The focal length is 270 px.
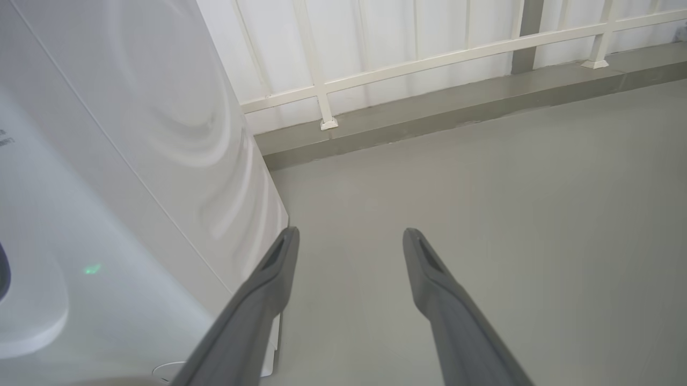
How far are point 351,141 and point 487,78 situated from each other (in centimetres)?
71.8

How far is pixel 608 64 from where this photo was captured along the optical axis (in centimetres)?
100.7

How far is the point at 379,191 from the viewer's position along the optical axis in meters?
0.821

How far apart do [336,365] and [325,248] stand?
0.944ft

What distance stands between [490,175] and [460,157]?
137 millimetres

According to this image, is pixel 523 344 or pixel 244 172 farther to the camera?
pixel 244 172

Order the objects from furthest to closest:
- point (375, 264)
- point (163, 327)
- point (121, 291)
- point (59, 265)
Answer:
point (375, 264) > point (163, 327) > point (121, 291) > point (59, 265)

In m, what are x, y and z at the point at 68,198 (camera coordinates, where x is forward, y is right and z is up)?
(0.202, -0.217, 0.013)

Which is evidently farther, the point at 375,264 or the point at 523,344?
the point at 375,264

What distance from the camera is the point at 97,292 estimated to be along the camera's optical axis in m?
0.270

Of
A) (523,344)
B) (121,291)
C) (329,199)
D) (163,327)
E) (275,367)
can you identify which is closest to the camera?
(121,291)

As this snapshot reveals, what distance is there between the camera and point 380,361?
443 mm

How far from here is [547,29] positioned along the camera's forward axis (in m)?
1.040

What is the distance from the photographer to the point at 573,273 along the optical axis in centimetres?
48.6

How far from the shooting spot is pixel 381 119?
1.084 meters

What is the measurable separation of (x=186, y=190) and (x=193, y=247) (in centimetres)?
7.1

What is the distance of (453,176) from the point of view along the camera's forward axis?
2.627 feet

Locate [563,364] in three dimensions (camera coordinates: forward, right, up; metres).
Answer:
(0.382, 0.332, -0.225)

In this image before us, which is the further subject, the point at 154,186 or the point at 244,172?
the point at 244,172

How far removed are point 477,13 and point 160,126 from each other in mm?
1180

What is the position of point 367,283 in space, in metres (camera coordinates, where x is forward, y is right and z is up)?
(0.571, 0.053, -0.148)

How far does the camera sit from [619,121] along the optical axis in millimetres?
822

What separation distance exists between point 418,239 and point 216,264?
0.318 metres
